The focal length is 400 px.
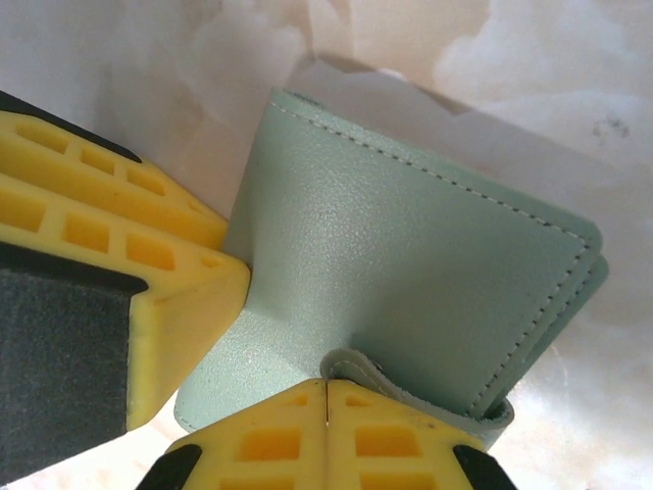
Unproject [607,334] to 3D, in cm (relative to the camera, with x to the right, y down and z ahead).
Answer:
(6.3, 1.9, 8.8)

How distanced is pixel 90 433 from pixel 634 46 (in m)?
0.124

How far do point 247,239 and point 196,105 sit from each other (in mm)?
40

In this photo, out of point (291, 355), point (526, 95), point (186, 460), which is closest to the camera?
point (186, 460)

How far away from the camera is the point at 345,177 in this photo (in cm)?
8.3

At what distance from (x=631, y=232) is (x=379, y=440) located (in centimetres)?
6.5

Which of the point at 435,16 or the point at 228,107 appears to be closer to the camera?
the point at 435,16

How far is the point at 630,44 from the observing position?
2.83 inches

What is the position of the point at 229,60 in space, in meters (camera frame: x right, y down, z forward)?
(-0.024, -0.047, 0.099)

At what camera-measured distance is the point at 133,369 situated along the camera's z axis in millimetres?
73

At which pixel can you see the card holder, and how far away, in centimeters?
(408, 245), 8.2 centimeters

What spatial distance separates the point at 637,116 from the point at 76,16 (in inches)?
5.47

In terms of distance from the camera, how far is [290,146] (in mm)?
86

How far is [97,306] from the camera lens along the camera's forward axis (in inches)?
2.49

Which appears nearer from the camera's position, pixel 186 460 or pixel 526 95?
pixel 186 460

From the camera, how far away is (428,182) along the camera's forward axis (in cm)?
7.7

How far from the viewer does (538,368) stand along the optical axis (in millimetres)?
96

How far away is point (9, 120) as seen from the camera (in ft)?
0.282
